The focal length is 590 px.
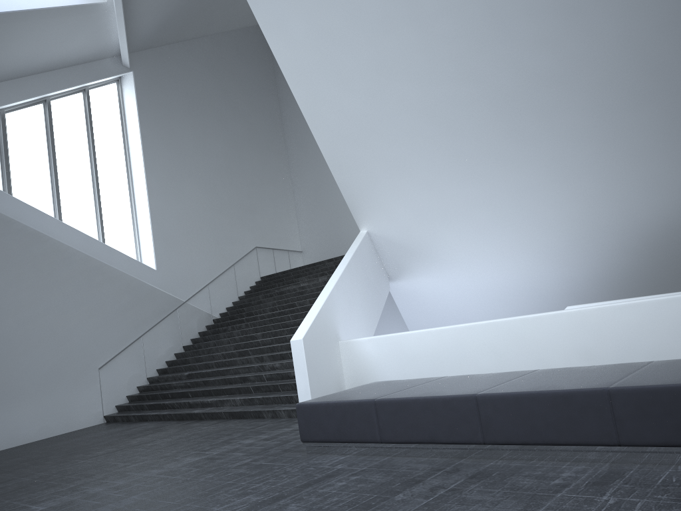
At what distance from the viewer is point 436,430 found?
5.49 meters

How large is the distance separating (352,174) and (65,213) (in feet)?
24.0

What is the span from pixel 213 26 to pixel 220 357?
1235 cm

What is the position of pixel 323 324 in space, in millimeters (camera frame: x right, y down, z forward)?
(-308, 1250, 10712)

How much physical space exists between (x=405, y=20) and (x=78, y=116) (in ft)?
33.5

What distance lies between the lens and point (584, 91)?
9.01m

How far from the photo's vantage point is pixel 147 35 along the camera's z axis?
1716 cm

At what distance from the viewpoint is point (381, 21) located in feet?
31.7

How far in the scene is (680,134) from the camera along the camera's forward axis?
8873 millimetres

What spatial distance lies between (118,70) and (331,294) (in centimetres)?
992

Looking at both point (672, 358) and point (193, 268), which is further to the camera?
point (193, 268)

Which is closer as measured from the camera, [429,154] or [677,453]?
[677,453]

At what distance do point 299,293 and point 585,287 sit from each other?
24.7 ft

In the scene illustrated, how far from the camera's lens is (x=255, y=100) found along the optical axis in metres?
23.2

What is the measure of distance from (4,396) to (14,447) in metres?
1.02

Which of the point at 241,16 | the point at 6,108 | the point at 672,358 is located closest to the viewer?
the point at 672,358

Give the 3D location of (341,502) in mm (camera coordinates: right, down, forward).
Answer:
(8, 1917, 4576)

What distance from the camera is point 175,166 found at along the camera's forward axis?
59.2ft

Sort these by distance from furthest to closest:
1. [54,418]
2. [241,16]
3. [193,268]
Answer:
[241,16] > [193,268] > [54,418]

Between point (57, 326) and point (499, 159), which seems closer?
point (499, 159)

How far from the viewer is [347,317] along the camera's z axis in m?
12.2

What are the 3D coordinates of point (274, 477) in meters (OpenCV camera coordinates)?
(-0.64, 2.16, 5.75)

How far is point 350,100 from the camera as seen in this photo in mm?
11561
